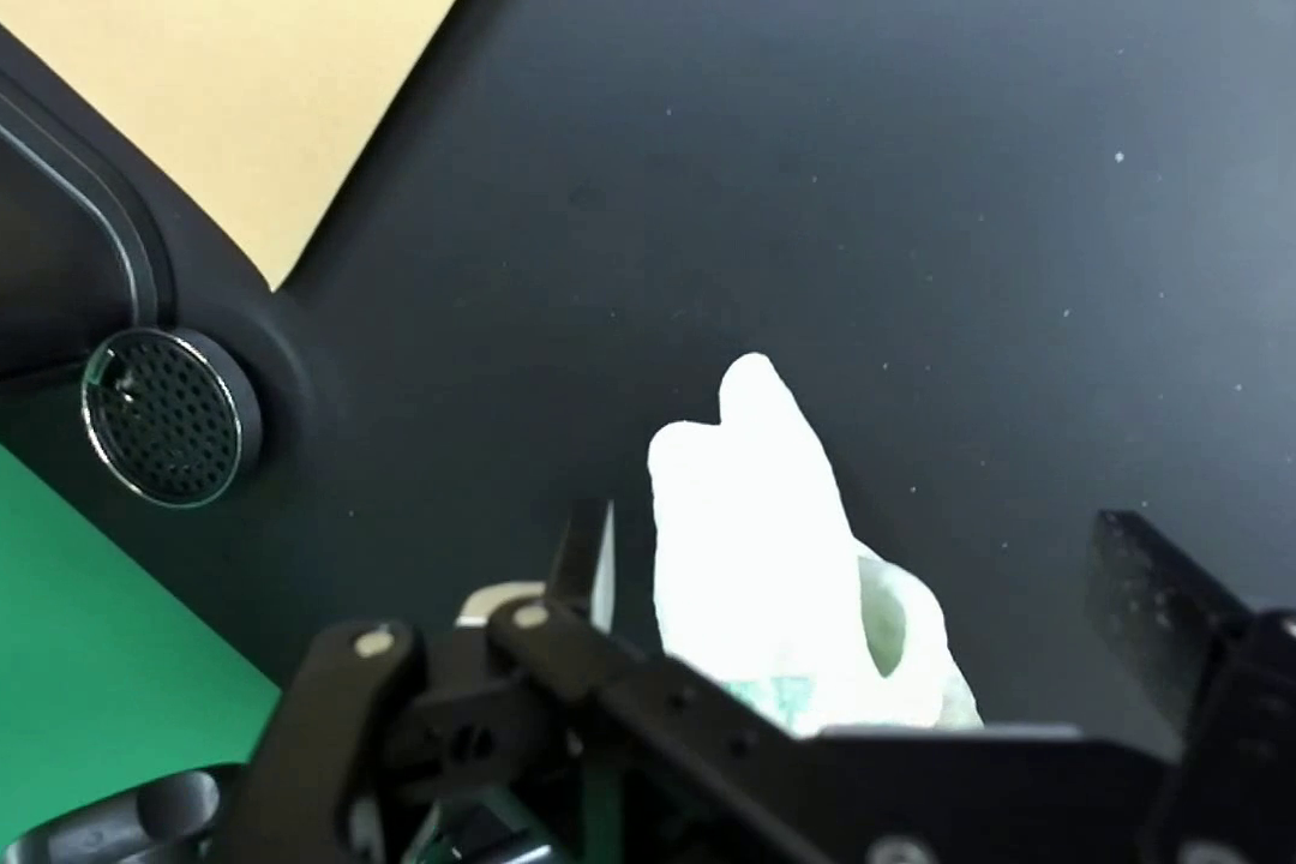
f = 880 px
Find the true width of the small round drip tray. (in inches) Looks like 3.6 in.
